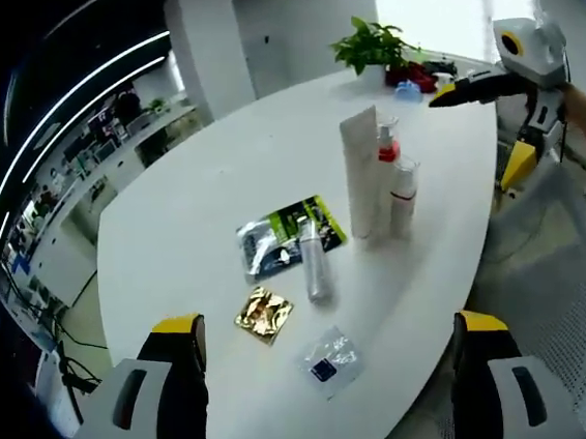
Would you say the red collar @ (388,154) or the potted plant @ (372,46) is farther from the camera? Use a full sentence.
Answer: Between the red collar @ (388,154) and the potted plant @ (372,46), the greater distance from the camera belongs to the potted plant.
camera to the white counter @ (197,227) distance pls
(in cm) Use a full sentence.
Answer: The z-distance from the camera to the white counter @ (197,227) is 42.7 cm.
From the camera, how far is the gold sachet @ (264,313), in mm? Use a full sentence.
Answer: In camera coordinates, the gold sachet @ (264,313) has a depth of 265 mm.
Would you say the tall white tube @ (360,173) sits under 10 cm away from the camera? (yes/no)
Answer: No
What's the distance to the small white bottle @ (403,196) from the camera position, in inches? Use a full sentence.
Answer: The z-distance from the camera to the small white bottle @ (403,196) is 9.0 in.
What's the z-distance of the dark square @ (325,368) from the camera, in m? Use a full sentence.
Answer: The dark square @ (325,368) is at a depth of 0.198 m.
